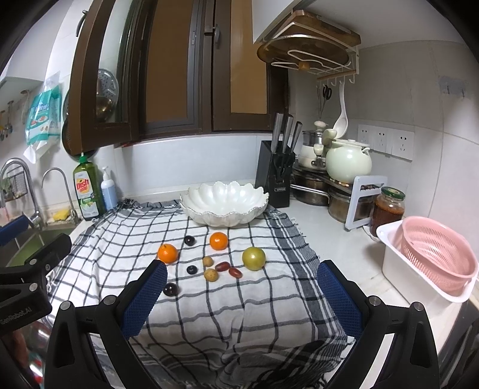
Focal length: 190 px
(1) I'm curious, is the green round fruit at 253,257 narrower than 2.6 cm? True or false?
Solution: False
(2) When the black-and-white checked cotton cloth at 266,329 is the comparison point, does the white scalloped ceramic bowl at 220,204 sit closer to the camera or farther from it?
Solution: farther
(3) Seen from the camera, does the black-and-white checked cotton cloth at 266,329 have to move closer or farther to get over to the green round fruit at 253,257?
Solution: farther
(4) Which way does the black-and-white checked cotton cloth at 266,329 have to go in the picture to reach the white scalloped ceramic bowl at 220,204? Up or down?
Solution: up
(5) To drag the black-and-white checked cotton cloth at 266,329 across to the green round fruit at 253,257, does it go up or down in the image?
Solution: up
